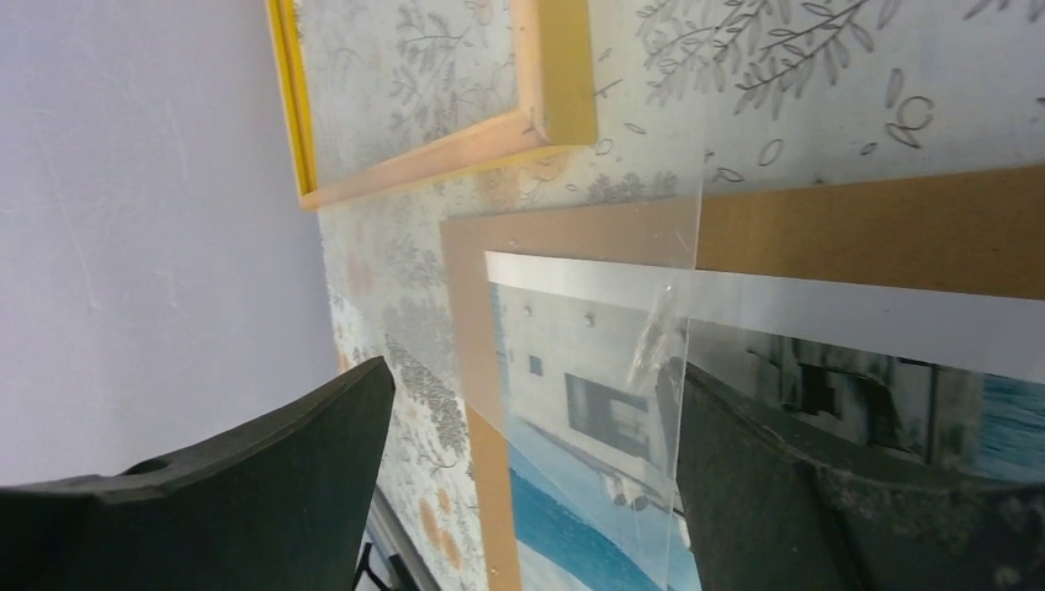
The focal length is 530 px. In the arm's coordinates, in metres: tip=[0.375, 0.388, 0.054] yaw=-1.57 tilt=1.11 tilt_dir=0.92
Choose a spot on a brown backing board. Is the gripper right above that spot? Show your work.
Brown backing board: pixel (934, 233)
Where the gripper would land: (638, 336)
Gap right in the picture: about 0.074 m
Gap up in the picture: about 0.044 m
Picture right, in the arm's axes = (cos(yaw), sin(yaw)) = (cos(-1.57), sin(-1.57)) = (0.001, -1.000)
Picture up, in the arm's axes = (-sin(yaw), cos(yaw)) = (1.000, 0.001)
Move = gap right * picture right + gap up * picture up = 0.074 * (0.001, -1.000) + 0.044 * (1.000, 0.001) = (0.044, -0.074) m
Target = tip + move = (0.375, 0.388) + (0.044, -0.074) = (0.419, 0.314) m
Distance to move = sqrt(0.044^2 + (-0.074)^2) = 0.086 m
Lined up (within 0.02 m)? 0.086 >= 0.02, so no
